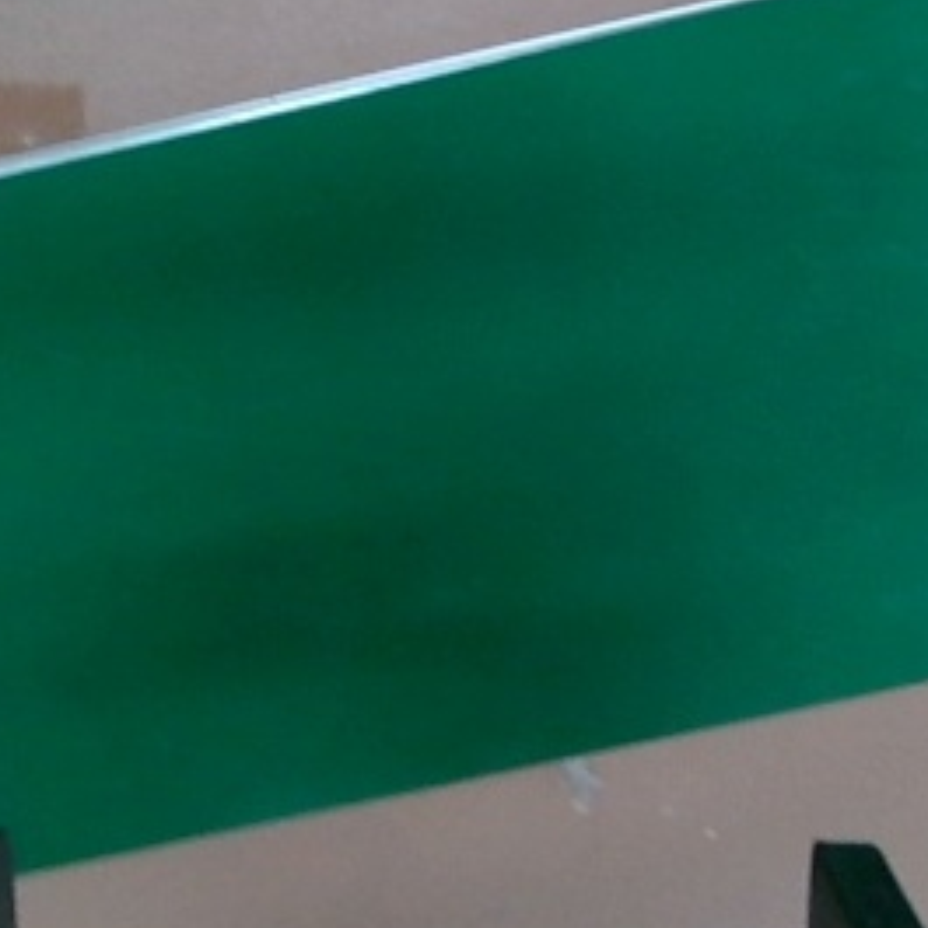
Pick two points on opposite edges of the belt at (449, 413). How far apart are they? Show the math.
Physical size ≈ 14.6 cm
Endpoints: (380, 79), (522, 765)
Apparent size = √((522 − 380)² + (765 − 79)²) = 701 px
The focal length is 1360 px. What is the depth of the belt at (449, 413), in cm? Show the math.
Depth = focal length × physical size / apparent size = 1360 × 14.6 / 701 = 28.3 cm
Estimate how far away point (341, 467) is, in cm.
27.0
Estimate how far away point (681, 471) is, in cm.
27.4
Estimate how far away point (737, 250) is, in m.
0.26
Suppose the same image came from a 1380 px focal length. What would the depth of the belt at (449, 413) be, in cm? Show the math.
Depth = focal length × physical size / apparent size = 1380 × 14.6 / 701 = 28.7 cm
